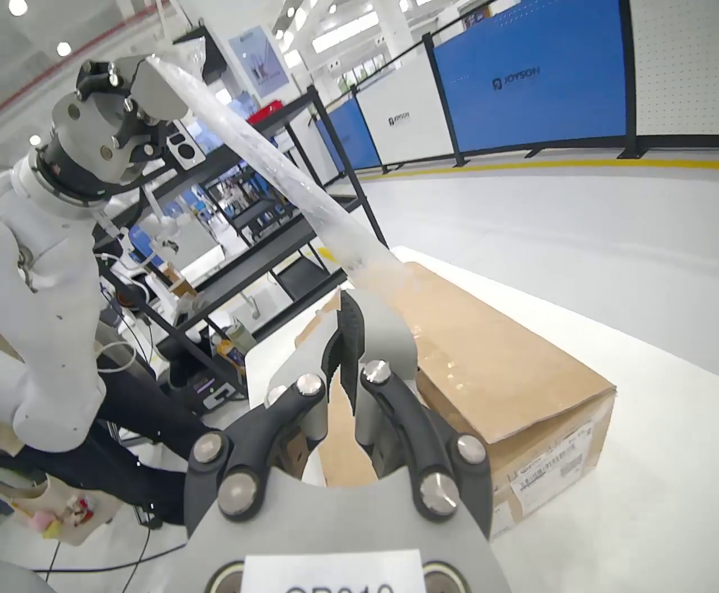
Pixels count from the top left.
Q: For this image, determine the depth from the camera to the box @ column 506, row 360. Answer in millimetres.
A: 243
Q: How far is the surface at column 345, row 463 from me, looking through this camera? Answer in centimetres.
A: 24.9
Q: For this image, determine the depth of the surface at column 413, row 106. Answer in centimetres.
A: 262.9
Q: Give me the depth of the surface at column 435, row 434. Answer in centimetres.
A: 6.8
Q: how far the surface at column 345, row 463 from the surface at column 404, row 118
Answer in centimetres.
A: 332.0
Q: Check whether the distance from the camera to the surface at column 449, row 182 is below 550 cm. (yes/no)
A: Yes.
